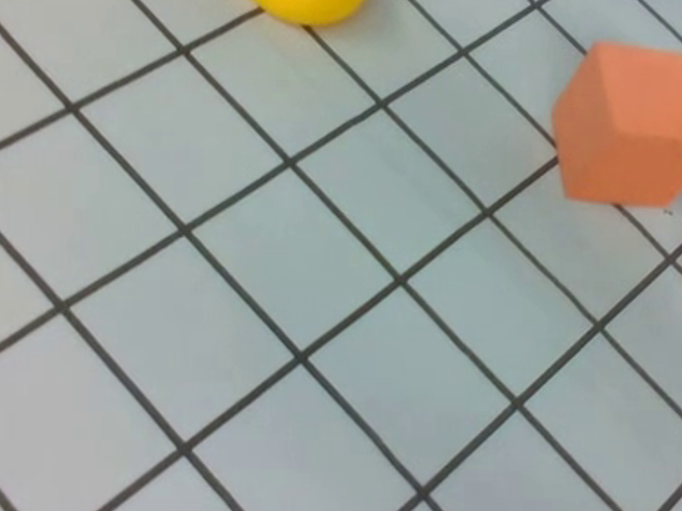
From the lens, the spot at x=390, y=95 is about 35.2 centimetres away.
Looking at the spot at x=356, y=107 and the spot at x=77, y=281, what sits nearer the lens is the spot at x=77, y=281.
The segment joining the spot at x=77, y=281 and the spot at x=129, y=89 has a length of 6.6 centimetres.
The z-distance from the camera to the spot at x=617, y=231 is 34.9 centimetres.
Relative to the camera, the spot at x=652, y=490 sits at a depth of 30.8 centimetres.
The image puts the spot at x=42, y=160 at a depth of 30.7 centimetres.
The depth of the spot at x=129, y=89 is 32.6 centimetres.
The Euclidean distance from the spot at x=356, y=107 to the spot at x=390, y=95 measures 1.4 centimetres.
